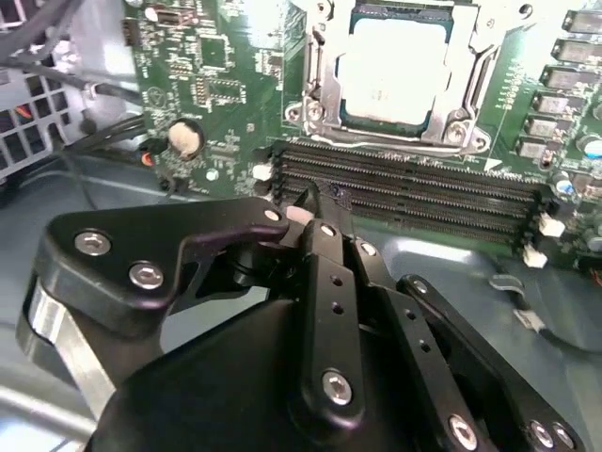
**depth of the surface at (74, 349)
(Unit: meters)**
About 0.067 meters.

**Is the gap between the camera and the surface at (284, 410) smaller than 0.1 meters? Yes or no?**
Yes.

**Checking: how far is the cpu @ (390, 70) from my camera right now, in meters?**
About 0.166 meters.

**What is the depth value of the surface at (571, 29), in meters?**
About 0.144 meters.

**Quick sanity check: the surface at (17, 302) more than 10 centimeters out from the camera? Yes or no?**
Yes.

